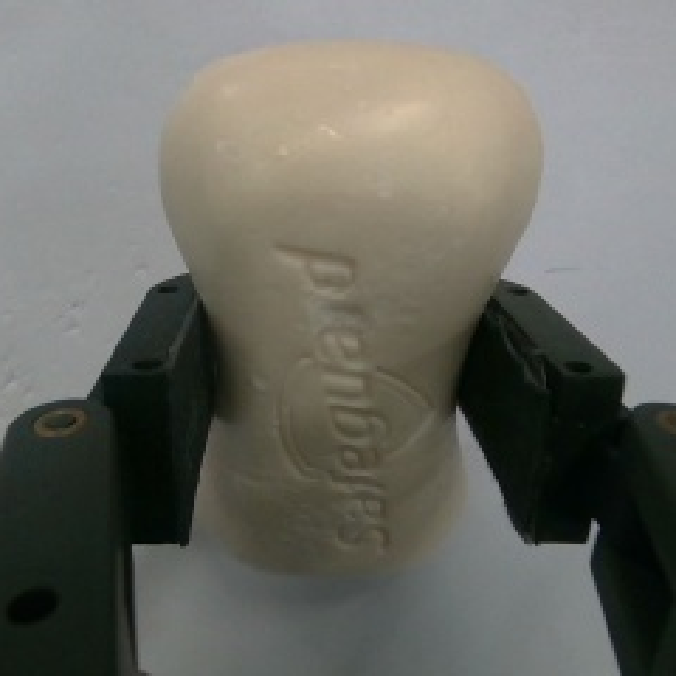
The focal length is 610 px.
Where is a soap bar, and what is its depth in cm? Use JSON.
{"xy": [350, 159], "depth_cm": 7.7}
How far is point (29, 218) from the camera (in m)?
0.134
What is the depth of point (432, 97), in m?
0.080
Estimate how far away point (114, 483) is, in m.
0.066
